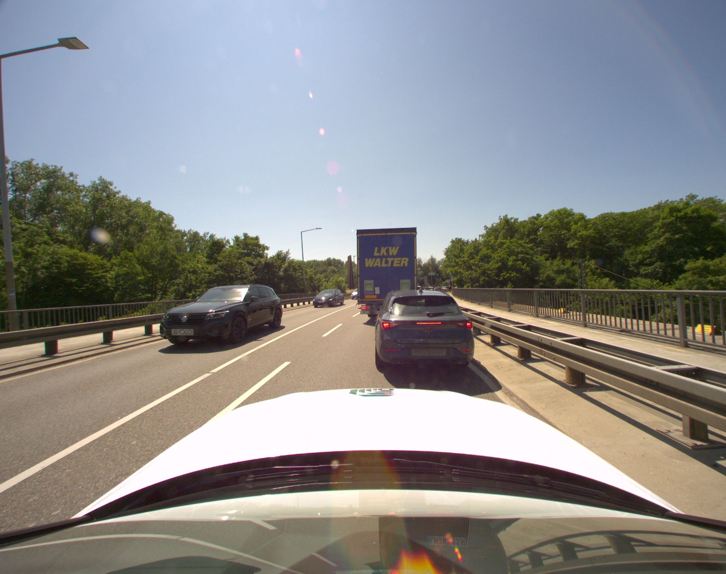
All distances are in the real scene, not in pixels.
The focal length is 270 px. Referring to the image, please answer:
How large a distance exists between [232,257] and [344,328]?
2464 cm

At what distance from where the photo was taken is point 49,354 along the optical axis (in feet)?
20.8

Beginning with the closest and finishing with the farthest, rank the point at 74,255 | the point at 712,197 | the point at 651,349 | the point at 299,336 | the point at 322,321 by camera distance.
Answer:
the point at 651,349 < the point at 299,336 < the point at 322,321 < the point at 74,255 < the point at 712,197

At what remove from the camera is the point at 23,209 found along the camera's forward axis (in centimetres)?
4187

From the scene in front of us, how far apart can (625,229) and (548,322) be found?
217 feet

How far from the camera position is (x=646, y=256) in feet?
160

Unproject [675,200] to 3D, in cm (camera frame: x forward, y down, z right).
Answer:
(5714, -1758, 6473)

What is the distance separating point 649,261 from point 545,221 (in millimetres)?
19248

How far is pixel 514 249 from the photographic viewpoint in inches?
1883

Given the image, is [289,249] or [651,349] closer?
[651,349]

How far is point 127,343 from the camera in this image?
7.68 m

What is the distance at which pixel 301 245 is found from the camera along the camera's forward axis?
1296 inches

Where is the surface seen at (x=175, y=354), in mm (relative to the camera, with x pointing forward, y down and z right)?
(6548, 1655, -4652)

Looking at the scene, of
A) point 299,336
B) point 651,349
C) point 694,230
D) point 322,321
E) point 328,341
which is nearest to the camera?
point 651,349

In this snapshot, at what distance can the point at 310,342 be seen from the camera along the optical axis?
763cm

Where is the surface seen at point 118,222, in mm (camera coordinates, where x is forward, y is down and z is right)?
(54619, -12529, -50167)

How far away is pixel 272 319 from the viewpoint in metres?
10.4

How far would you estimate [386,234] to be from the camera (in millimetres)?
11699

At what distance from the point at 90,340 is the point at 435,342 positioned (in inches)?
414

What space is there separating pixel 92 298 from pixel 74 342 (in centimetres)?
3686

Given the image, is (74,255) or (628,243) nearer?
(74,255)

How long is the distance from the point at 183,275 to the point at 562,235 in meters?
70.5

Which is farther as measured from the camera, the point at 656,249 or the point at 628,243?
the point at 628,243
